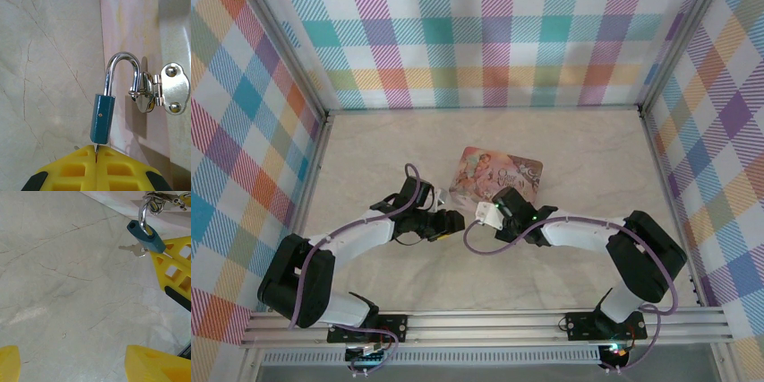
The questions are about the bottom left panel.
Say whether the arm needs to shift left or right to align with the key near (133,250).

right

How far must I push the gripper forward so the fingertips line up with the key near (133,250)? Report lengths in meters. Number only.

0.147

